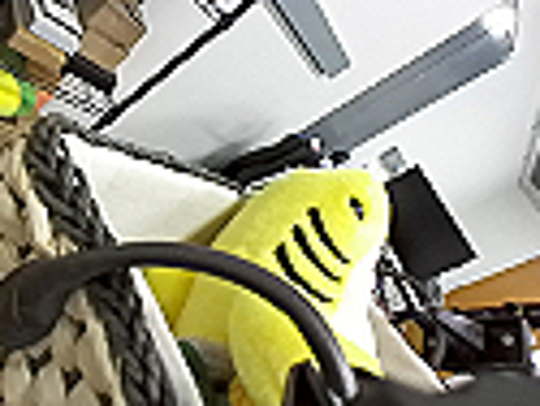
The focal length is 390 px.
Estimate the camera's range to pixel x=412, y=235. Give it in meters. 2.15
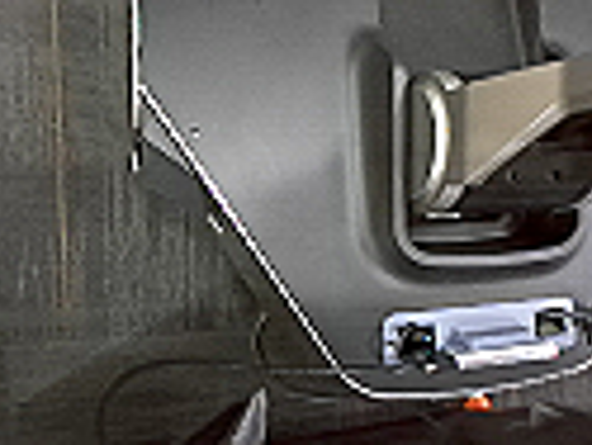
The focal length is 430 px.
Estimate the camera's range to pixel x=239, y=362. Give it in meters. 0.73
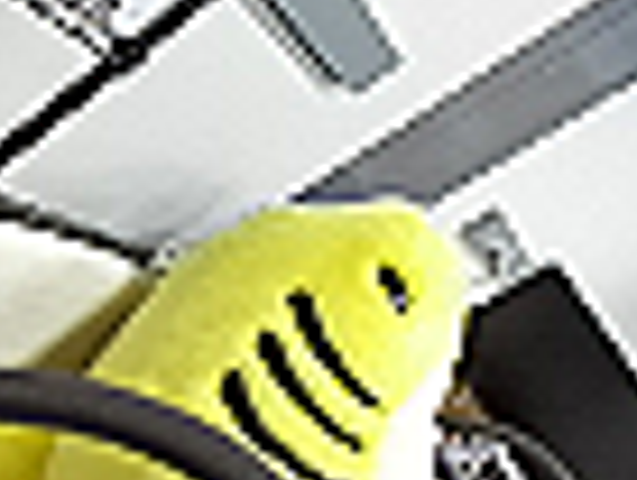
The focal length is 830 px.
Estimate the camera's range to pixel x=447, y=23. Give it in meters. 1.72
